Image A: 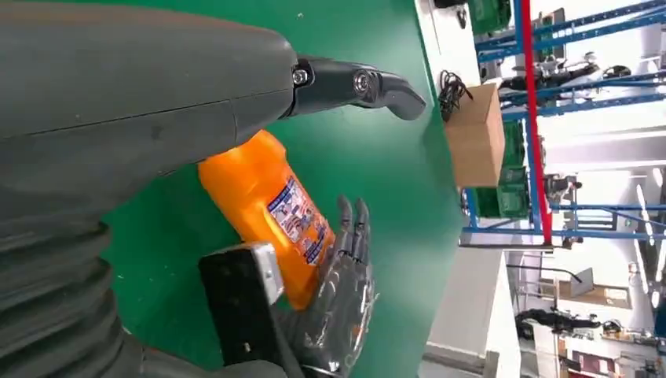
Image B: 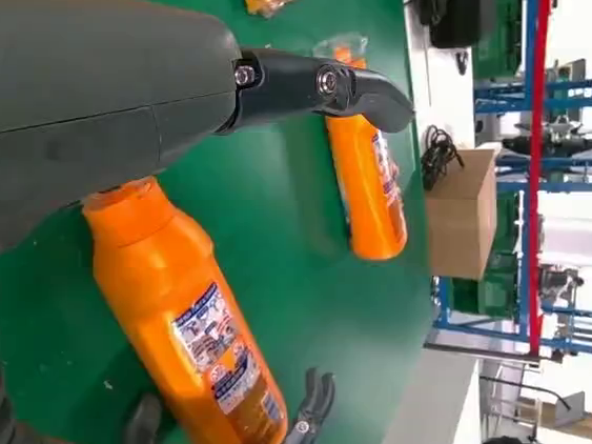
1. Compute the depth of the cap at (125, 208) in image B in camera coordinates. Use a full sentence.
In camera coordinates, the cap at (125, 208) in image B has a depth of 27.8 cm.
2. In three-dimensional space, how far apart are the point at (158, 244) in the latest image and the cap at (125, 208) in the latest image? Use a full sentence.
The real-world distance between the point at (158, 244) in the latest image and the cap at (125, 208) in the latest image is approximately 3.0 cm.
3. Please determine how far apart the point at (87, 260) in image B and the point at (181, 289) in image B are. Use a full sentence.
The actual distance between the point at (87, 260) in image B and the point at (181, 289) in image B is close to 8.5 cm.
